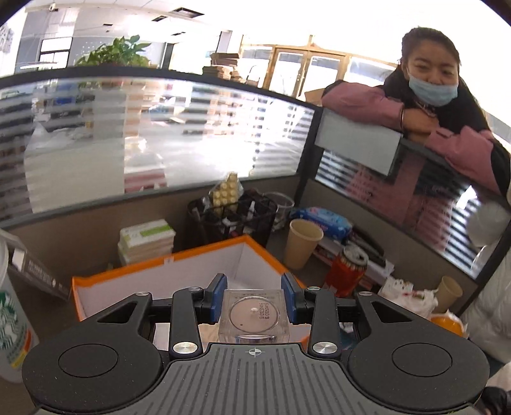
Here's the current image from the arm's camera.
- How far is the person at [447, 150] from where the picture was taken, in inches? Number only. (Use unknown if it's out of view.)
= 15.7
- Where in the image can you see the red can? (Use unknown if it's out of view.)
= [347, 271]
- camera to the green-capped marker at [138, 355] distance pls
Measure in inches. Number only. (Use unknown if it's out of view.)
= unknown
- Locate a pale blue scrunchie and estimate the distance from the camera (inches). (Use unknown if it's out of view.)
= unknown
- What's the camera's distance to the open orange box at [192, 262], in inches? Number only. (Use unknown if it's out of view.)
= 13.5
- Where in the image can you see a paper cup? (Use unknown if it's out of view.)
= [302, 243]
